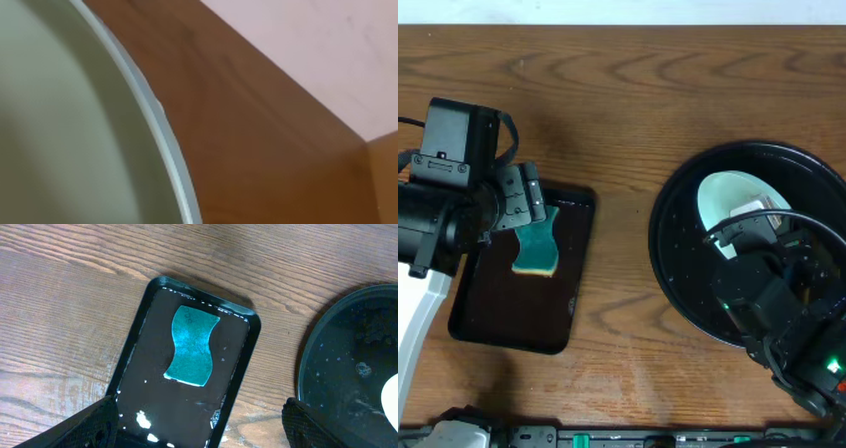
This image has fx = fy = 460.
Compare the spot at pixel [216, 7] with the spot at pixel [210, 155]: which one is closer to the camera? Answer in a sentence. Between the spot at pixel [210, 155] and the spot at pixel [216, 7], the nearer to the camera turns out to be the spot at pixel [210, 155].
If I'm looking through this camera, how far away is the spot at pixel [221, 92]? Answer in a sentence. Relative to the camera, the spot at pixel [221, 92] sits at a depth of 592 mm.
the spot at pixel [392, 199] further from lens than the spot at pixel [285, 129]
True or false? True
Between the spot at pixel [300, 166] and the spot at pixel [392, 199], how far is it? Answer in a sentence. distance from the spot at pixel [392, 199] to the spot at pixel [300, 166] is roughly 248 mm
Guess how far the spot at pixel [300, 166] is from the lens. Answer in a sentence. Measured from the camera, the spot at pixel [300, 166] is 665 mm away.
